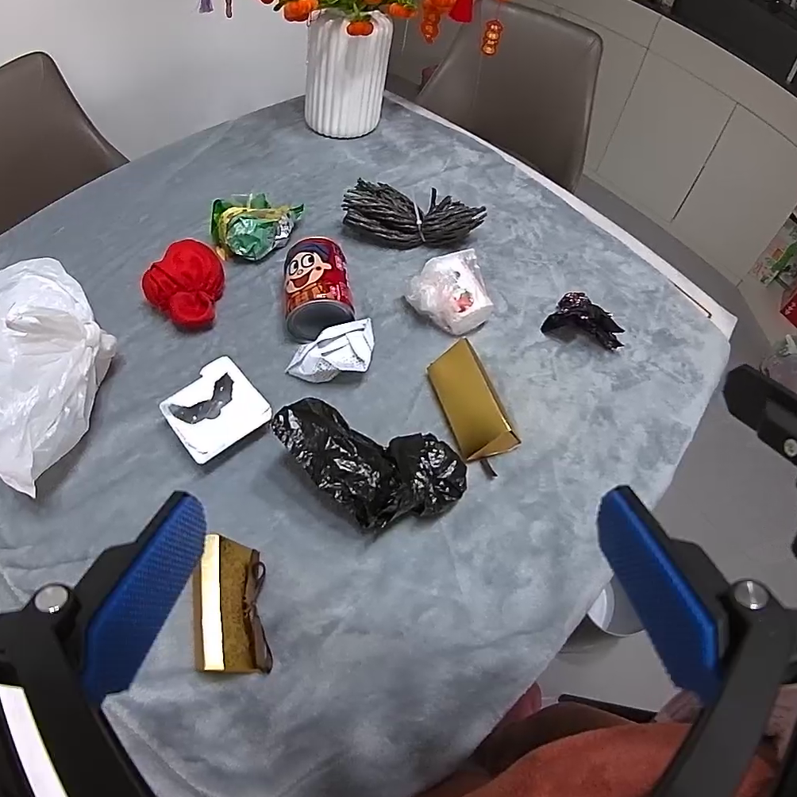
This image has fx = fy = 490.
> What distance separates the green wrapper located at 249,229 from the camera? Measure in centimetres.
47.6 centimetres
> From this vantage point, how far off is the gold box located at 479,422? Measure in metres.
0.401 metres
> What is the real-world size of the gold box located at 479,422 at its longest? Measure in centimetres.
10.1 centimetres
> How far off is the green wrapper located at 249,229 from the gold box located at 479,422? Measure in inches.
11.8 inches
